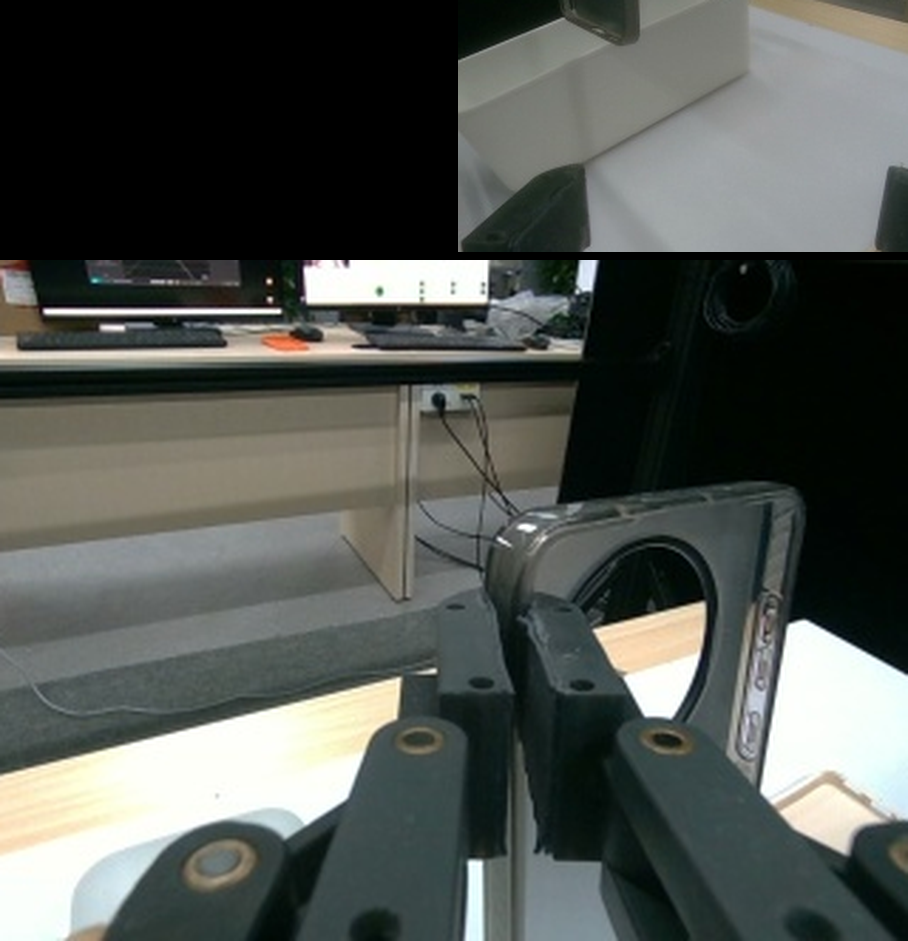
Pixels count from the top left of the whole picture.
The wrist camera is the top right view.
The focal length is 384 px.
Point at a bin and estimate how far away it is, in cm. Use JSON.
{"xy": [589, 98], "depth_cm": 30.5}
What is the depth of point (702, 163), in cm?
31.5
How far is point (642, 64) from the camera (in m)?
0.32
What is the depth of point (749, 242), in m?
0.25
